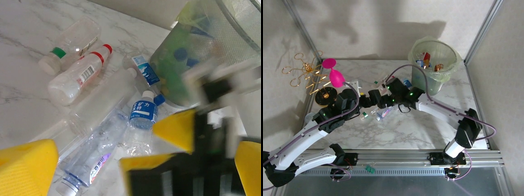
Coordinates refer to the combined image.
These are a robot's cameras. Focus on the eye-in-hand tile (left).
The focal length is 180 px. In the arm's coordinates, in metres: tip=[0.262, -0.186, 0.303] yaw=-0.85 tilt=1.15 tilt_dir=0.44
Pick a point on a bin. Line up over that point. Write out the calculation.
Bin: at (236, 40)
Where the gripper would land: (57, 184)
Offset right in the image ≈ 0.201 m
Offset up in the image ≈ 0.228 m
Image right, in the arm's axes = (cos(yaw), sin(yaw)) = (cos(-0.85), sin(-0.85)) = (0.660, -0.751)
Image up, in the arm's axes = (-sin(yaw), cos(yaw)) = (0.751, 0.660)
Move = offset right · image right + offset up · image up = 0.201 · (0.660, -0.751) + 0.228 · (0.751, 0.660) = (0.304, 0.000) m
New position = tip + move = (0.262, -0.186) + (0.304, 0.000) = (0.566, -0.186) m
Distance to move = √(0.304² + 0.000²) = 0.304 m
Lined up to begin with (within 0.02 m)? 0.304 ≥ 0.02, so no
